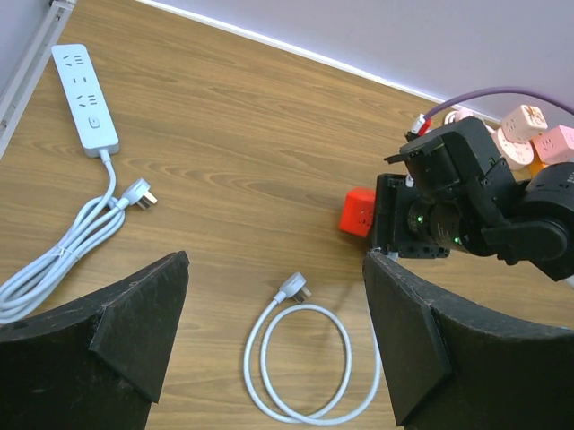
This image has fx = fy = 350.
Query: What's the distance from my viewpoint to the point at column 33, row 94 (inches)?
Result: About 18.7 in.
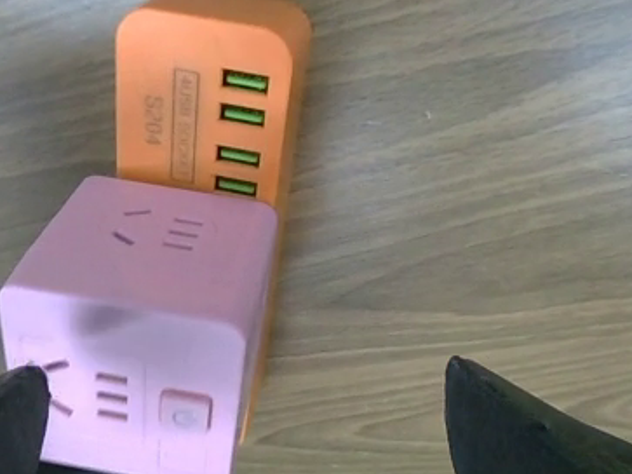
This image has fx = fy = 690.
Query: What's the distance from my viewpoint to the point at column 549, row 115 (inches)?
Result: About 8.3 in.
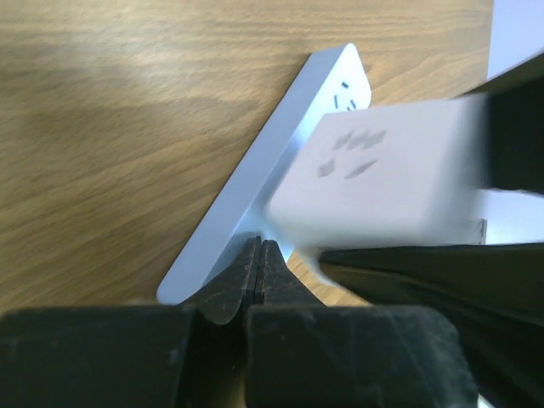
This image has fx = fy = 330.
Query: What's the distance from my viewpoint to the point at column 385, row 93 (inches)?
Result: About 11.4 in.
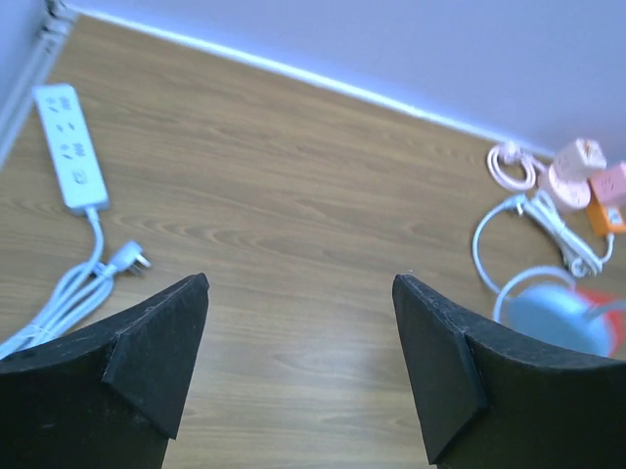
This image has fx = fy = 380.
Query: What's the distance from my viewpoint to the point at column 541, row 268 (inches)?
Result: About 25.9 in.
